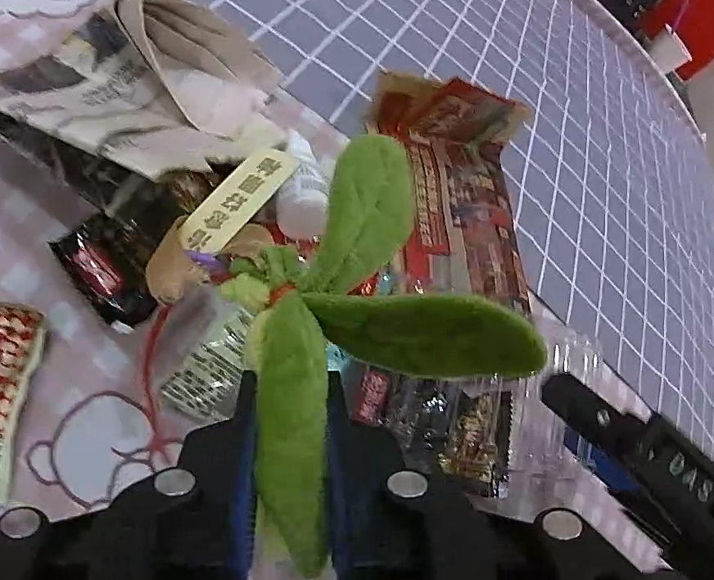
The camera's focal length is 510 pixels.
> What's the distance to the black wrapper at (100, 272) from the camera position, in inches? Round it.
About 7 inches.
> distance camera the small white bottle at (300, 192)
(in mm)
About 215 millimeters.
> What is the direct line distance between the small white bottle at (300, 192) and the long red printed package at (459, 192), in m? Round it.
About 0.11 meters.
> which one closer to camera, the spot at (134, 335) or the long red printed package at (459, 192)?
The spot at (134, 335).
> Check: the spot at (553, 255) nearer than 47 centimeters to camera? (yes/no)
Yes.
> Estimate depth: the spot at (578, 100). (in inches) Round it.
About 19 inches.
